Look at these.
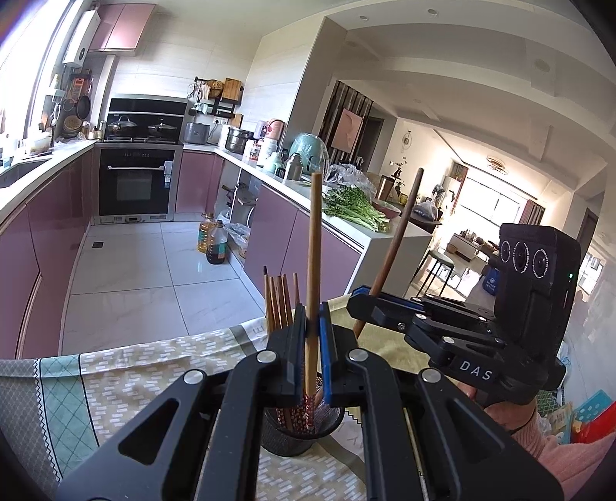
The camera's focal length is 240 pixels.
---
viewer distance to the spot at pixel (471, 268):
154.1 inches
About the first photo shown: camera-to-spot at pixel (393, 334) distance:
18.8 inches
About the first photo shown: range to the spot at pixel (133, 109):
60.0 inches
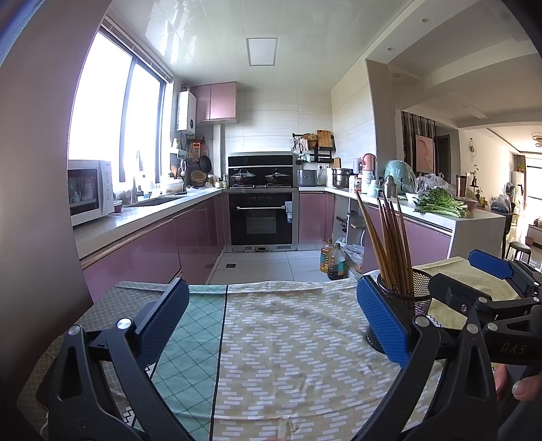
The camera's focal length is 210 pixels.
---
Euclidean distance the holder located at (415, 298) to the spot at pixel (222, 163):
113.5 inches
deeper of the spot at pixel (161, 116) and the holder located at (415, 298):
The spot at pixel (161, 116)
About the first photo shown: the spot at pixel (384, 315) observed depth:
5.8 inches
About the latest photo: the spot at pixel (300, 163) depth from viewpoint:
112.6 inches
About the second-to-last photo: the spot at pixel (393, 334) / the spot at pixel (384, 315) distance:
15.2 inches
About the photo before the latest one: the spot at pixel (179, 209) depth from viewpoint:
82.7 inches
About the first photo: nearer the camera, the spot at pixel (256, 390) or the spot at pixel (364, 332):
The spot at pixel (256, 390)
